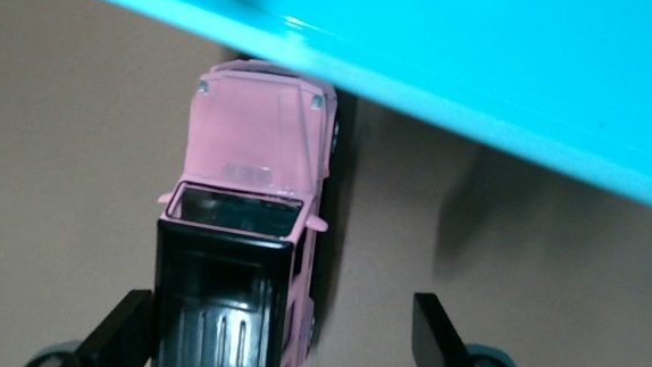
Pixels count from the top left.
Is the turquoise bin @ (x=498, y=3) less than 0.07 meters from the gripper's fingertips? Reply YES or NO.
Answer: NO
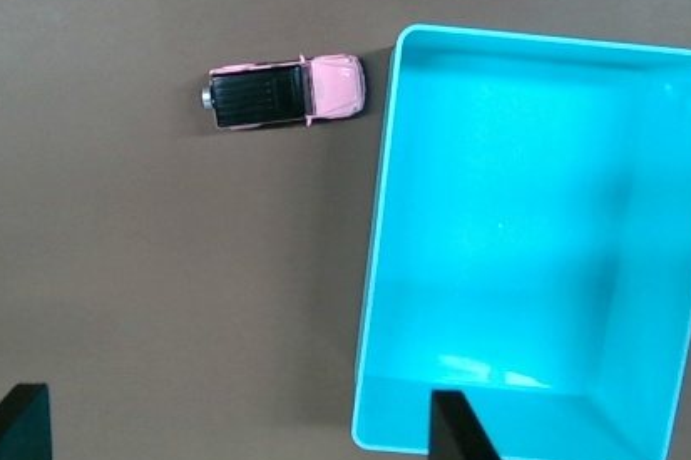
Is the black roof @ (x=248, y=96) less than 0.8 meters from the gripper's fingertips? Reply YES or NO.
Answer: YES
